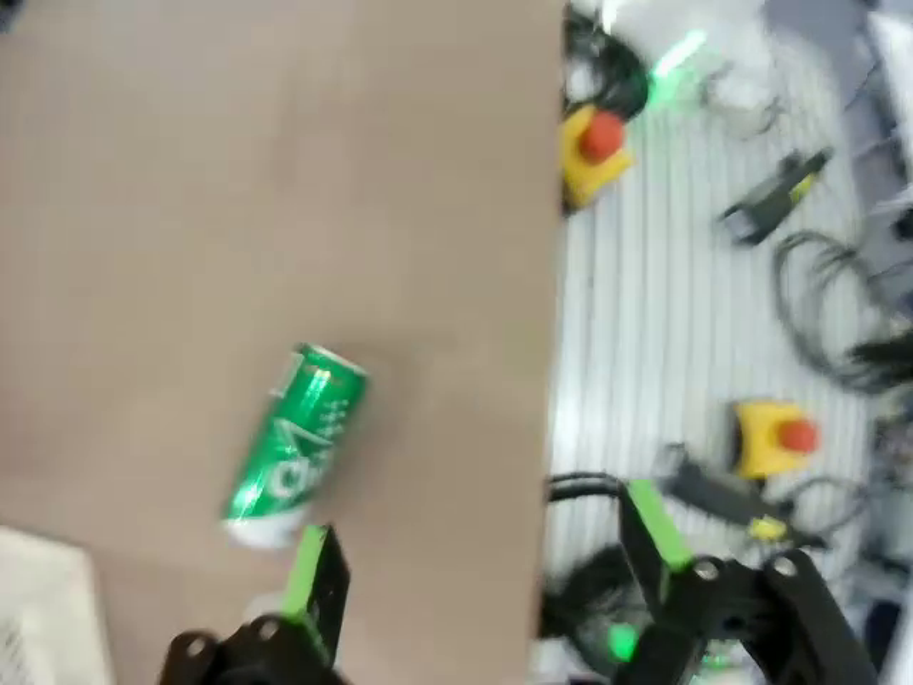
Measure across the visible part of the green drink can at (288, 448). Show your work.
True span ≈ 4.8 cm
Endpoints: (257, 434), (328, 466)
Span in pixels = √((328 - 257)² + (466 - 434)²) = 78 px
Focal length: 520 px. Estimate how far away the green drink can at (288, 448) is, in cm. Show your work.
Depth = focal length × true span / span in pixels = 520 × 4.8 / 78 = 32.0 cm
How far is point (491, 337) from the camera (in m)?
0.372
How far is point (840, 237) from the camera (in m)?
0.559
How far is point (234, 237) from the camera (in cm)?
35.4
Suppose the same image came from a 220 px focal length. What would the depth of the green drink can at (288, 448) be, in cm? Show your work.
Depth = focal length × true span / span in pixels = 220 × 4.8 / 78 = 13.5 cm
